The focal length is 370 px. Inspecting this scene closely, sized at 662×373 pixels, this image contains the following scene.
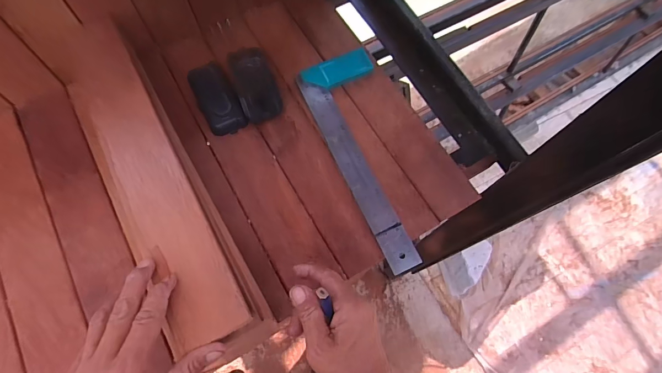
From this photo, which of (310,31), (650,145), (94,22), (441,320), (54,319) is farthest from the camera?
(441,320)

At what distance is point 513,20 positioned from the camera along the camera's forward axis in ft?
2.990

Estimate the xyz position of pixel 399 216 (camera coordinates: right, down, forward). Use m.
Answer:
(0.082, 0.036, 0.442)

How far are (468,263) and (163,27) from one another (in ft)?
3.458

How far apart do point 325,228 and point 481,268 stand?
0.904 meters

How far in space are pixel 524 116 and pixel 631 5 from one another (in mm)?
488

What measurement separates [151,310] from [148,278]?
3.4cm

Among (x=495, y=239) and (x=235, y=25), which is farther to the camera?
(x=495, y=239)

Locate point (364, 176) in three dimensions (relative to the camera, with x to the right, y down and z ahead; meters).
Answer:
(0.042, -0.012, 0.461)

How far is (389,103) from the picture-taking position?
1.648 ft

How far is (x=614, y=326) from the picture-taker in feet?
3.992

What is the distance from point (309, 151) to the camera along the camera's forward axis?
0.478m

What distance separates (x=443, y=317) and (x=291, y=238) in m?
0.914

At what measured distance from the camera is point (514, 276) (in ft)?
4.087

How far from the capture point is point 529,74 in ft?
3.838

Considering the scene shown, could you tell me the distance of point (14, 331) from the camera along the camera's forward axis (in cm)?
38.9

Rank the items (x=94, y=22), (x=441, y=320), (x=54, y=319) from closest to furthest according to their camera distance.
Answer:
1. (x=54, y=319)
2. (x=94, y=22)
3. (x=441, y=320)

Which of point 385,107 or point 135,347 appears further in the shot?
point 385,107

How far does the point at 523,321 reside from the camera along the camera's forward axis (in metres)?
1.210

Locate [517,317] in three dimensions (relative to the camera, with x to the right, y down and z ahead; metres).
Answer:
(0.620, 0.435, 1.213)

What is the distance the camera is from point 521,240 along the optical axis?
1288 mm

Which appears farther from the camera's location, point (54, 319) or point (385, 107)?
point (385, 107)

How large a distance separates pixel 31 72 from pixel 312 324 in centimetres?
48.2
